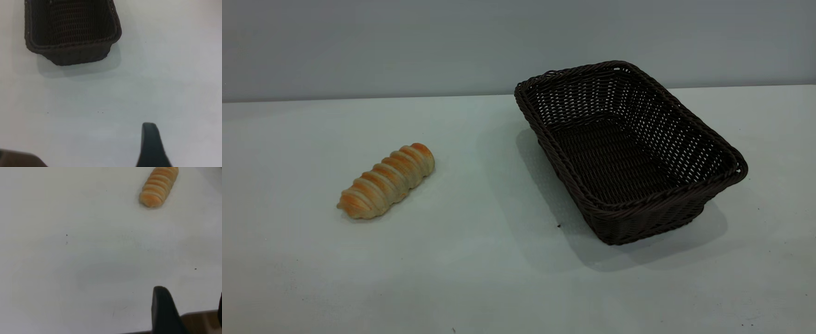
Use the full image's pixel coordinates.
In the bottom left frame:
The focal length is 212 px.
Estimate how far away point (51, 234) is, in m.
0.50
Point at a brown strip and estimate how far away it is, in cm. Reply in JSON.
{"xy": [205, 322], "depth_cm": 40.4}
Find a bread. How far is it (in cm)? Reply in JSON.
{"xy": [159, 186], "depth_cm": 51.3}
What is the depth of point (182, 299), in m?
0.42
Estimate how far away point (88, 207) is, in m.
0.54
